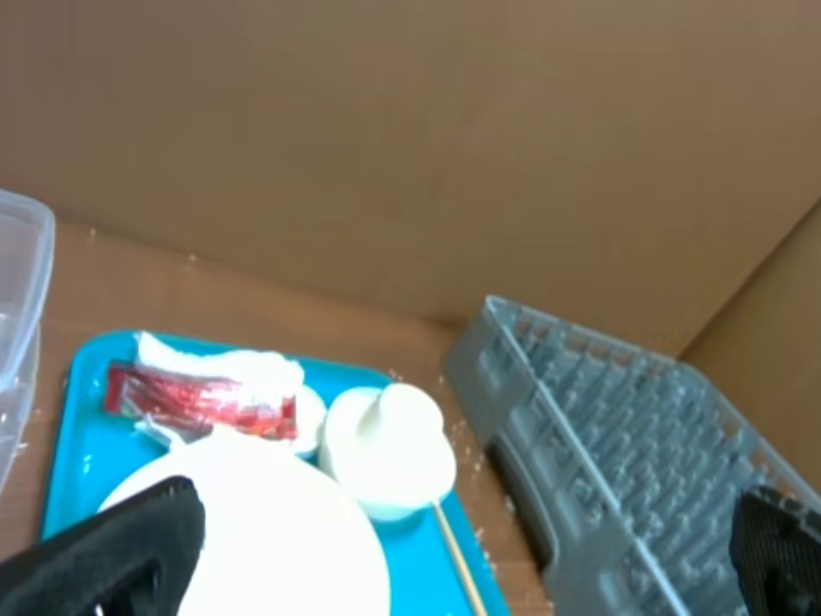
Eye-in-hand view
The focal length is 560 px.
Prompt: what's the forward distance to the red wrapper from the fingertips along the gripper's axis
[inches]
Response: 10.1 in

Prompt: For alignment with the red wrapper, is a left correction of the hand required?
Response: yes

